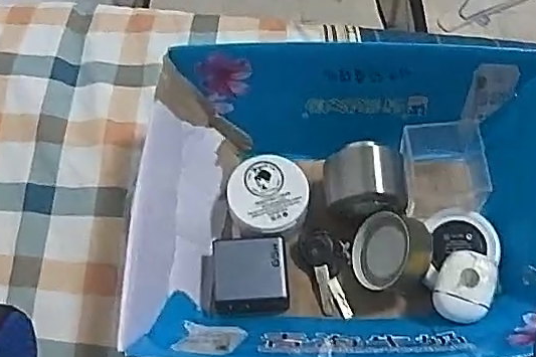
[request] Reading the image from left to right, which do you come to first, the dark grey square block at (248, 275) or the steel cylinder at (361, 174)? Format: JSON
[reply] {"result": "the dark grey square block"}
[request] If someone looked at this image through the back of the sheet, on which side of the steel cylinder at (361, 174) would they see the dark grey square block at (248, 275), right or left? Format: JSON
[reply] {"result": "right"}
